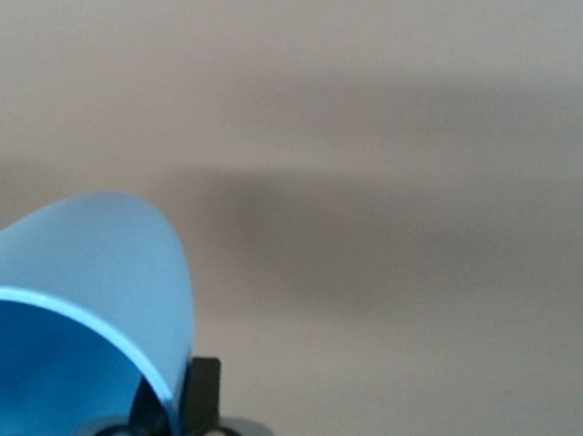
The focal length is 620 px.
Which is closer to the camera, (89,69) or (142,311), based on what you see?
(142,311)

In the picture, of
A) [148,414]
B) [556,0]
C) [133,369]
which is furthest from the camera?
[556,0]

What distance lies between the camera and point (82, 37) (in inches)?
11.79

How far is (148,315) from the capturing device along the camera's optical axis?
0.469ft

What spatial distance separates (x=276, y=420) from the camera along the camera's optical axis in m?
0.399

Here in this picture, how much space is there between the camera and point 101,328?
12.5 cm

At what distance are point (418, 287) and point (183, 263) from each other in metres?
0.189

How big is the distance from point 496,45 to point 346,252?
0.137 metres

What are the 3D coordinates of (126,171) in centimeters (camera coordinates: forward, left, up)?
(32.8, 9.0, 2.5)

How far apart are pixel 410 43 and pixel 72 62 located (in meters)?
0.175

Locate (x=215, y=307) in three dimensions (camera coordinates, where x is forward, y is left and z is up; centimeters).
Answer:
(36.5, 4.5, -5.3)

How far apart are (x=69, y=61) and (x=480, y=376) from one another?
1.008 ft

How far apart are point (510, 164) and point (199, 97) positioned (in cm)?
17.4

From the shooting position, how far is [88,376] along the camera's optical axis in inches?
7.97

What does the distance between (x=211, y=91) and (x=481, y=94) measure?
144mm

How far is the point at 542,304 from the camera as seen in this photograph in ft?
1.271

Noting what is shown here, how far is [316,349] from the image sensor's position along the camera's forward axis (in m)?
0.382

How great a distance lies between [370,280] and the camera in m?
0.369

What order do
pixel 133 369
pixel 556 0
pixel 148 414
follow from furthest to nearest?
pixel 556 0
pixel 133 369
pixel 148 414

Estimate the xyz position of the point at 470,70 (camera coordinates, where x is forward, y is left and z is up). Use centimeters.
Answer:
(32.9, -9.3, 7.8)

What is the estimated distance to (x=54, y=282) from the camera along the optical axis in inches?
5.09

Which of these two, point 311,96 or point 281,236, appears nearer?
point 311,96

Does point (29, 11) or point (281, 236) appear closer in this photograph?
point (29, 11)
